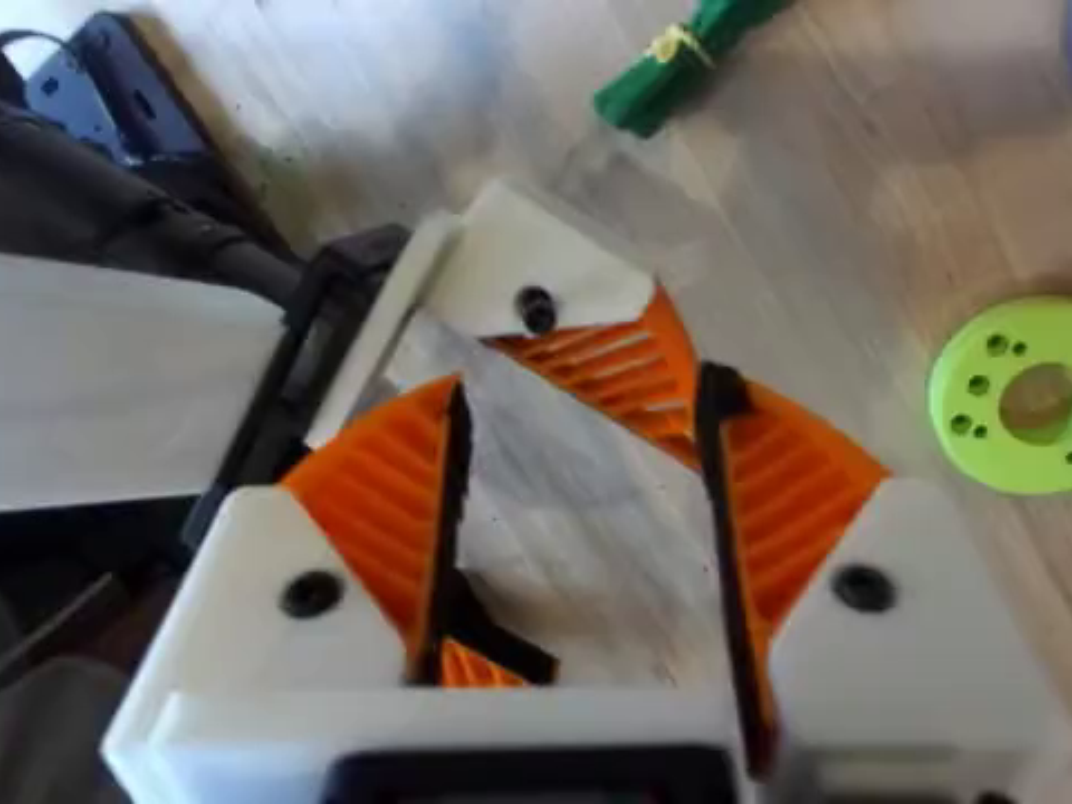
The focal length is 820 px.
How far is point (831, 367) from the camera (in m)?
0.385
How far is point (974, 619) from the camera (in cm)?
11.4
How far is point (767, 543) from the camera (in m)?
0.135
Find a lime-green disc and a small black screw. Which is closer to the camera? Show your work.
Lime-green disc: pixel (1037, 333), depth ≈ 34.6 cm
Small black screw: pixel (313, 592), depth ≈ 12.2 cm
Compare the depths: 12.2 < 34.6
Closer to the camera: small black screw
